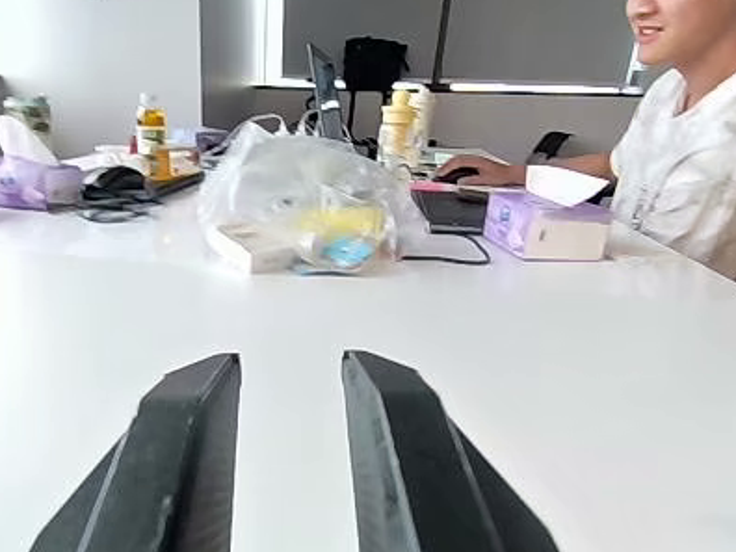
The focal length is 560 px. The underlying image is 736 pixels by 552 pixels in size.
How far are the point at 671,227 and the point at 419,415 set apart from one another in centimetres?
93.3

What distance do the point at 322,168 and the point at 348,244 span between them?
0.104 meters

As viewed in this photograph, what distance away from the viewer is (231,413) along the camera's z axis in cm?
8.6

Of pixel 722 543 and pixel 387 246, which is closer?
pixel 722 543

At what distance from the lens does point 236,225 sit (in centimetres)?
60.1

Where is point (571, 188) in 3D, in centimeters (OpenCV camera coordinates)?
(24.8, -10.5, 75.0)

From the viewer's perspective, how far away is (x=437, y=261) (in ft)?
2.216

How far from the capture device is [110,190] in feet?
2.965

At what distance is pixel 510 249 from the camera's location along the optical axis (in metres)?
0.744

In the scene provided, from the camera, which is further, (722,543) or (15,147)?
(15,147)

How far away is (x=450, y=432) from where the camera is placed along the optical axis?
2.77 inches

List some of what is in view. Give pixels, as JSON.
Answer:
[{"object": "clear plastic bag", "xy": [298, 205]}]

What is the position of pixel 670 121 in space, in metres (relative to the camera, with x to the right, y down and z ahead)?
(0.460, -0.233, 0.966)

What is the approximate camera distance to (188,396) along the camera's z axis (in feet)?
0.239

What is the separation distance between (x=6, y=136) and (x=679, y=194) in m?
1.009

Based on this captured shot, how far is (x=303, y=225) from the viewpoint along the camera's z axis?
0.634 meters

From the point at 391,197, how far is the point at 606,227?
26.4cm

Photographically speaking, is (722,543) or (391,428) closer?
(391,428)
